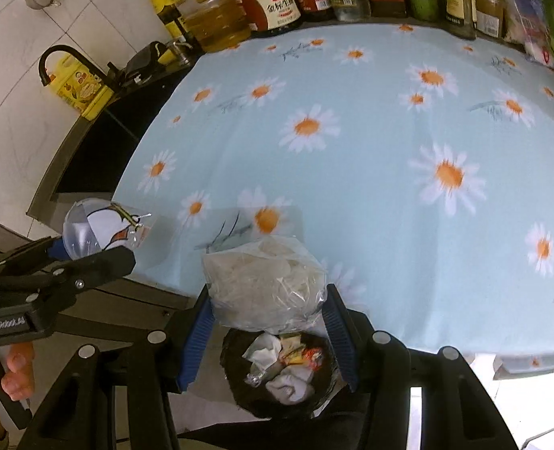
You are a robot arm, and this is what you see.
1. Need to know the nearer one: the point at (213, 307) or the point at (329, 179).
point at (213, 307)
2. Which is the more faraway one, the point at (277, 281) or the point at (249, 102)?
point at (249, 102)
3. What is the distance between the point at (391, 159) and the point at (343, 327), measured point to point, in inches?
5.6
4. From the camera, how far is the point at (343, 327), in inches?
3.3
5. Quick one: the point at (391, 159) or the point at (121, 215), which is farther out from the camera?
point at (391, 159)
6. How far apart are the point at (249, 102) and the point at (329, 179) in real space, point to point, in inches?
6.0
